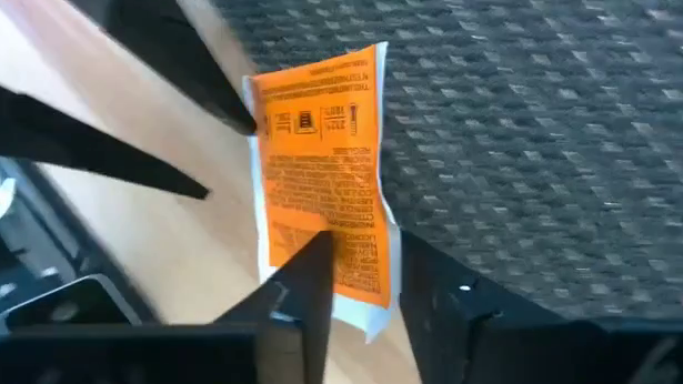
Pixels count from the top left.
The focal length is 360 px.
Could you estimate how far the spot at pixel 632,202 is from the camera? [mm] That's 86 mm.
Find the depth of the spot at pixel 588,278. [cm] Approximately 9.3 cm.
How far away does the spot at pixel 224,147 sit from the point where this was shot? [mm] Close to 139 mm.
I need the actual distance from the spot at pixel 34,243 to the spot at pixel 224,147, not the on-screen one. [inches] Around 5.9 in, point to point.
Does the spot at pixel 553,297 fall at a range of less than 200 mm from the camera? Yep.
